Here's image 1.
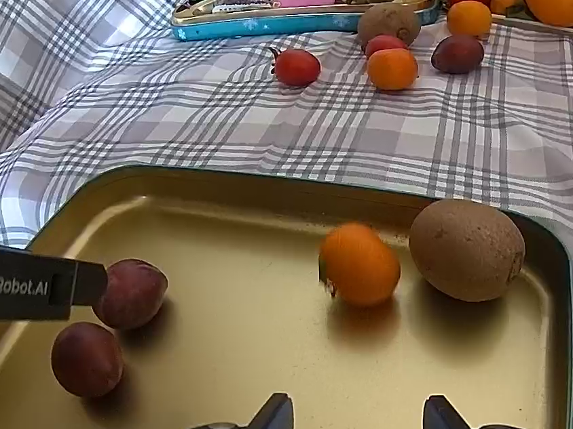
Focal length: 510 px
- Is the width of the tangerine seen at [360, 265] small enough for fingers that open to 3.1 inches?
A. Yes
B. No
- A. Yes
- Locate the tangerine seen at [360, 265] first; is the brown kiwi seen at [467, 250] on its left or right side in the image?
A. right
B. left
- A. right
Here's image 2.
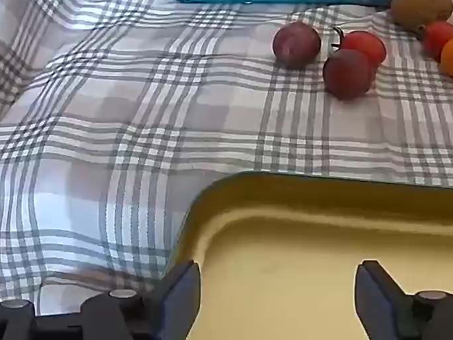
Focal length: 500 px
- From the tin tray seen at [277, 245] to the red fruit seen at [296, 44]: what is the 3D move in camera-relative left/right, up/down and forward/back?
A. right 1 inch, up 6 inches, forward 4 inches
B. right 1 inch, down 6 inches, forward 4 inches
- A. right 1 inch, up 6 inches, forward 4 inches
